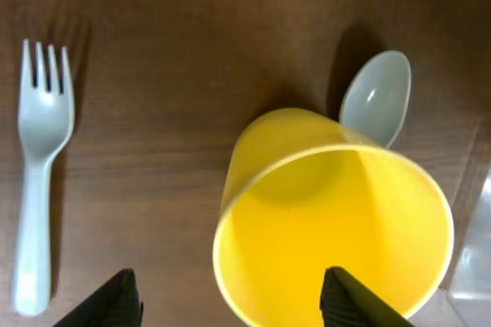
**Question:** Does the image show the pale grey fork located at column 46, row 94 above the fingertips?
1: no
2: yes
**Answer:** 2

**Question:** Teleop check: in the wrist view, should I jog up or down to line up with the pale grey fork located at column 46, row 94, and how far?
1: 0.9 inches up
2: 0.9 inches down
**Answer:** 1

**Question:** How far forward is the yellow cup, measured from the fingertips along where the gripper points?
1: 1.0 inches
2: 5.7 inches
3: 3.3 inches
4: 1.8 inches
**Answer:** 3

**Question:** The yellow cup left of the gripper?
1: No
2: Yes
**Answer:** 1

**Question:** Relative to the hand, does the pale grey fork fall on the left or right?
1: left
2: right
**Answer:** 1

